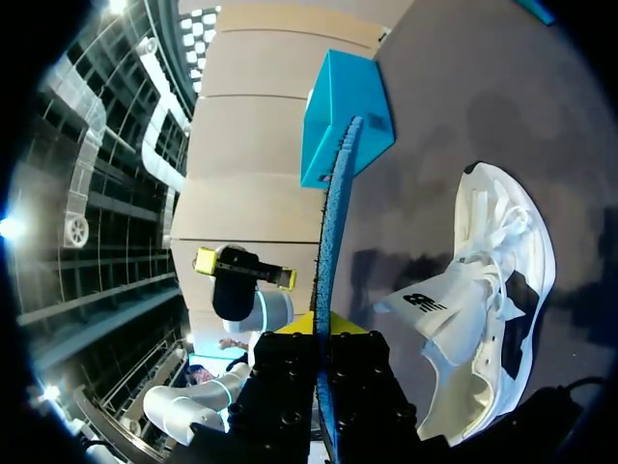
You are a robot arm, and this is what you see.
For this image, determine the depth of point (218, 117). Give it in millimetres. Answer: About 1482 mm from the camera.
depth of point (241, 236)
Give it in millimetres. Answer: I'd estimate 1553 mm.
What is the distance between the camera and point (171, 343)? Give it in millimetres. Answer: Somewhere near 4920 mm.
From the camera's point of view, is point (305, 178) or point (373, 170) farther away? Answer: The more distant is point (305, 178).
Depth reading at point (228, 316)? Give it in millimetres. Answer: 272 mm, roughly.
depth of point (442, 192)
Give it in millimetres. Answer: The camera is 260 mm from point (442, 192).
